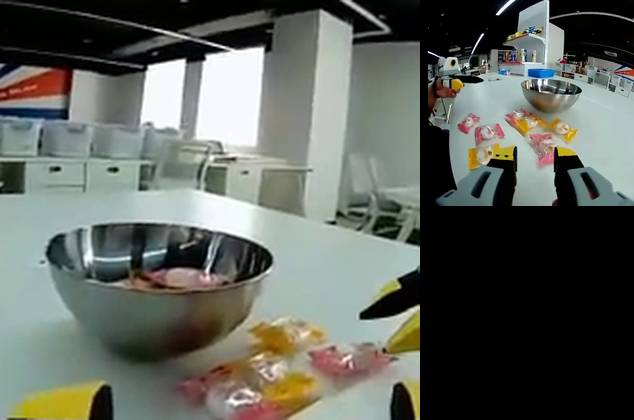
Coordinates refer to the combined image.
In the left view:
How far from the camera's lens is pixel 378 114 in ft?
15.598

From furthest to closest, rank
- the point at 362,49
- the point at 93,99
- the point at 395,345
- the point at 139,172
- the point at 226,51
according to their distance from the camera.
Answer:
the point at 93,99 → the point at 226,51 → the point at 362,49 → the point at 139,172 → the point at 395,345

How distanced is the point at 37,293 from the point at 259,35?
17.642ft

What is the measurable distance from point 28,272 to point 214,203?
2.413ft

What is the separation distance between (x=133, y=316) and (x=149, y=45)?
6.423 m

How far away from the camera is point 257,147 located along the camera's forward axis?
4925 mm

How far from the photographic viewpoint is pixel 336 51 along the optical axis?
4.362m

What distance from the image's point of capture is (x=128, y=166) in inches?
106.08

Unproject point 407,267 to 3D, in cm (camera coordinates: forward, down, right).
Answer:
(65.7, 10.4, 34.8)

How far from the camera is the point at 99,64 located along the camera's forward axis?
656.5cm

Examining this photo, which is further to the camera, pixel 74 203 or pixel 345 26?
pixel 345 26

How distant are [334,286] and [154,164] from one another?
93.63 inches

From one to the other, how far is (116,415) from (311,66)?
4.525 m

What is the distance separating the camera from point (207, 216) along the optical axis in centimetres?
99.2

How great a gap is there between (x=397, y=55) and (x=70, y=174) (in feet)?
13.964

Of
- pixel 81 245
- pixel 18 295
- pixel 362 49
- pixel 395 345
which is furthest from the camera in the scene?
pixel 362 49

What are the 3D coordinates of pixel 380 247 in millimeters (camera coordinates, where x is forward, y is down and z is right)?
(797, 81, 355)

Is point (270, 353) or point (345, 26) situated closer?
point (270, 353)

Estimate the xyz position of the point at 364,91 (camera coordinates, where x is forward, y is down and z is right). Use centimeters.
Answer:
(488.6, -155.2, 201.1)

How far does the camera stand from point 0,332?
0.338 m

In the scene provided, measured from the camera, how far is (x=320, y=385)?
0.994ft

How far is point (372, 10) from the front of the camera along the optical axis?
414.4 centimetres

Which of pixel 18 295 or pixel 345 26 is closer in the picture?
pixel 18 295
